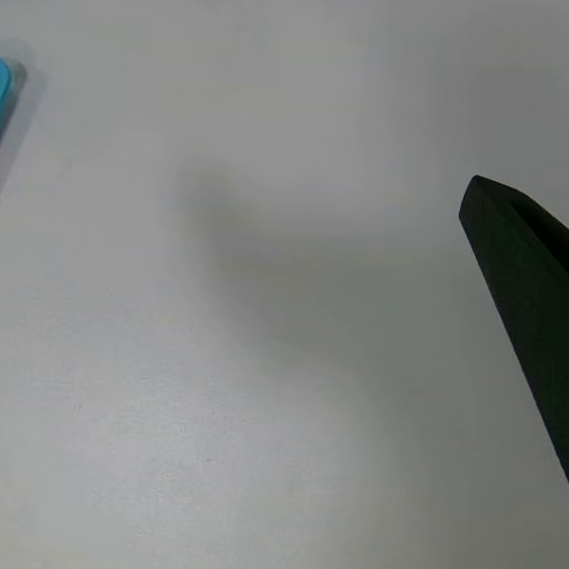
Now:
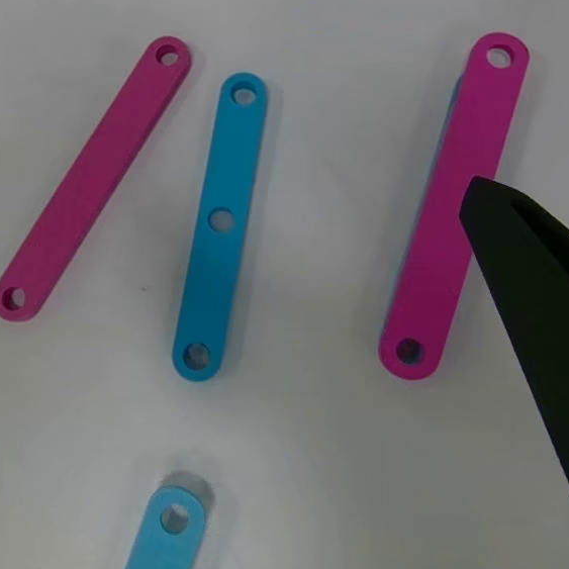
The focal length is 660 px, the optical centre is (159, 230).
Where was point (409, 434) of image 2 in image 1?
[191, 15]
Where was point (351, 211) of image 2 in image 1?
out of view
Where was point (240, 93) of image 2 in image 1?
out of view
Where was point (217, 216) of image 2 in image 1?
out of view
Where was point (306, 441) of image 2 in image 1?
[105, 27]
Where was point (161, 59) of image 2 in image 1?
out of view
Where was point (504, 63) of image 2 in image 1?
out of view
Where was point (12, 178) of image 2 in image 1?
out of view
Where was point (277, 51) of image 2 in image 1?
out of view
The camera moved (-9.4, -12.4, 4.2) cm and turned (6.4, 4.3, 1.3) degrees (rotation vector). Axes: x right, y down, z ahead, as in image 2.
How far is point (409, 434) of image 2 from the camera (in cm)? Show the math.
In image 1: (191, 15)
Lens distortion: small
Without the rotation = (191, 15) rotated by (-6.4, -4.3, -1.3) degrees = (137, 94)
Disparity in y = 94 − 434 = -340 px
Pixels from centre = 94 − 230 = -136 px
Depth = (focal length × move down − pixels from centre × move ahead) ÷ disparity = (660 × (-12.4) − (-136) × 4.2) ÷ (-340) = (-8184 − (-571.2)) ÷ (-340) = -7612.8 ÷ (-340) = 22.4 cm
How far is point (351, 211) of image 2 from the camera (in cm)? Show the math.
In image 1: out of view, so can't triangulate
Depth ≈ 24.4 cm
